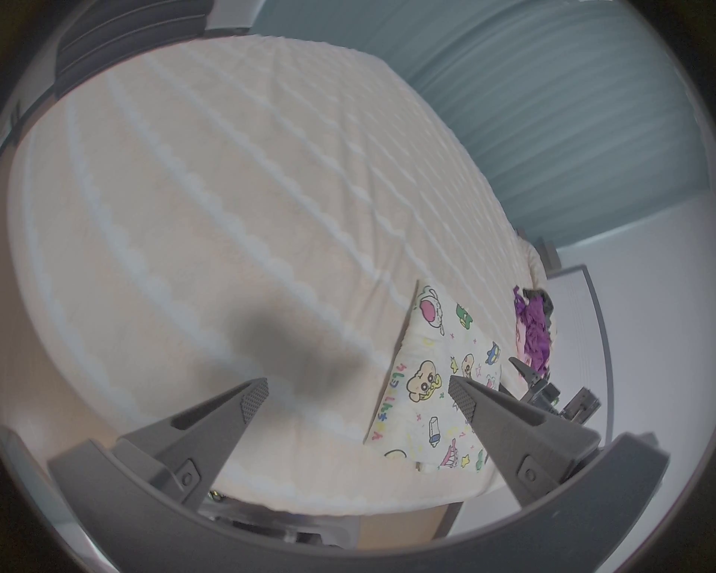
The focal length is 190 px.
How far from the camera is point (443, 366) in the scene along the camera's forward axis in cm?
19.8

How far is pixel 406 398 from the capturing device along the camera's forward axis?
164 mm

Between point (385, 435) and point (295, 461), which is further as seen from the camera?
point (385, 435)

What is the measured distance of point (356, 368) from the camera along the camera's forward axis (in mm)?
177

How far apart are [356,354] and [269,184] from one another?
0.190 m

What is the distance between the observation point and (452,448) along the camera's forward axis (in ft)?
0.624

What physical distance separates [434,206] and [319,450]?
0.429 meters

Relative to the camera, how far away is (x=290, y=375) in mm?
142

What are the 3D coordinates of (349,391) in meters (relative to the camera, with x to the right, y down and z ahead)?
(-0.007, 0.096, 0.166)

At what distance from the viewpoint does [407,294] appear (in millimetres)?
245

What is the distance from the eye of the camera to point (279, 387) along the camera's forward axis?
0.440 feet

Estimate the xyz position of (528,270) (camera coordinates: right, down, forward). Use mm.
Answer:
(1090, -103, 979)

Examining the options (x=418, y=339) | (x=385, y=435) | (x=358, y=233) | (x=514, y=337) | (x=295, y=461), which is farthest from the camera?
(x=514, y=337)

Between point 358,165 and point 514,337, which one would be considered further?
point 514,337

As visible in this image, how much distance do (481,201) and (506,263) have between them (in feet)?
0.889

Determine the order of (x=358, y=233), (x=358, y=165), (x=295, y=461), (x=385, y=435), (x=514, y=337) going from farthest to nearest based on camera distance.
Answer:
(x=514, y=337) > (x=358, y=165) > (x=358, y=233) > (x=385, y=435) > (x=295, y=461)

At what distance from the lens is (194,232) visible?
0.402ft

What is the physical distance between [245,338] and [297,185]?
160mm

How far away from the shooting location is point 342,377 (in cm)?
16.6

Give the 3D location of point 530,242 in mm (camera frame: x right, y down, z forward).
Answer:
(1613, -411, 1398)

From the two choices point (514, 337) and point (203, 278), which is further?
point (514, 337)

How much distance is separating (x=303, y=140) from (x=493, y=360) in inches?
17.91

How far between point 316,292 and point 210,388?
0.377 feet
